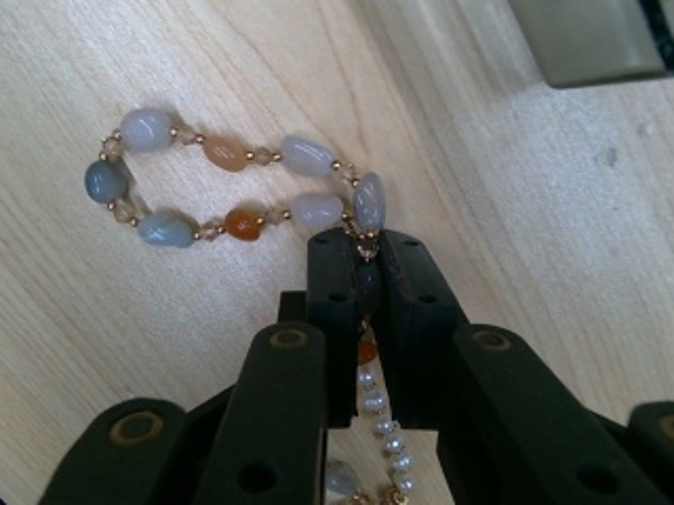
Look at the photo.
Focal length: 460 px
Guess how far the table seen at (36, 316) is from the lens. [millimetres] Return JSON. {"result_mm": 115}
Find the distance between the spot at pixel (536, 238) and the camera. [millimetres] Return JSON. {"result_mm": 111}
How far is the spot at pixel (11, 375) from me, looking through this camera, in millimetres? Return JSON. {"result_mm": 119}
